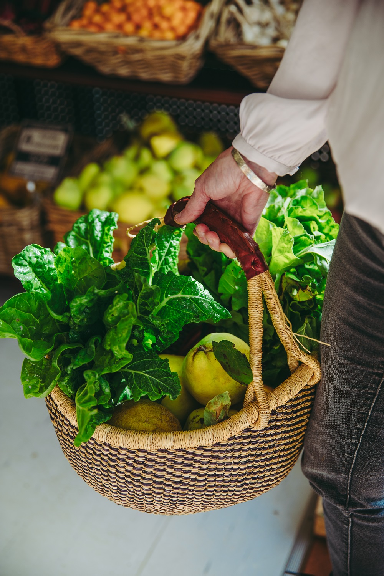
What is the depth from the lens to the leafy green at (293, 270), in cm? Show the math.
Opposite edges: (193, 225), (267, 383)
True size across the line of sight ≈ 32.1 cm
Size in the image = sqrt((267 - 193)^2 + (383 - 225)^2) = 174 px
Focal length ≈ 470 px
Distance from the camera = focal length * true size / size in the image = 470 * 32.1 / 174 = 86.7 cm
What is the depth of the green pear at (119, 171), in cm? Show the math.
Opposite edges: (106, 161), (135, 178)
True size across the line of sight ≈ 12.4 cm
Size in the image = sqrt((135 - 106)^2 + (178 - 161)^2) = 34 px
Distance from the camera = focal length * true size / size in the image = 470 * 12.4 / 34 = 171.4 cm
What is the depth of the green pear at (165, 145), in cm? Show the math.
Opposite edges: (149, 140), (181, 140)
True size across the line of sight ≈ 11.7 cm
Size in the image = 181 - 149 = 32 px
Distance from the camera = focal length * true size / size in the image = 470 * 11.7 / 32 = 171.8 cm
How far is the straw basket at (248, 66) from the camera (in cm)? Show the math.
Opposite edges: (211, 40), (275, 72)
True size across the line of sight ≈ 22.2 cm
Size in the image = sqrt((275 - 211)^2 + (72 - 40)^2) = 72 px
Distance from the camera = focal length * true size / size in the image = 470 * 22.2 / 72 = 144.9 cm
